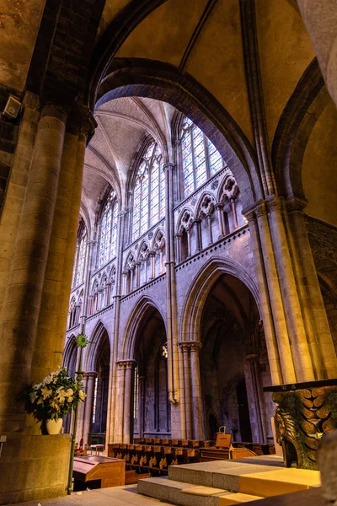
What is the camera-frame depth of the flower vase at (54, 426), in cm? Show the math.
Opposite edges: (45, 426), (62, 426)
True span parallel to the image plane ≈ 19.2 cm
Span in the image = 62 − 45 = 17 px
Focal length ≈ 340 px
Distance from the camera = focal length × true span ÷ span in the image = 340 × 19.2 ÷ 17 = 384.0 cm
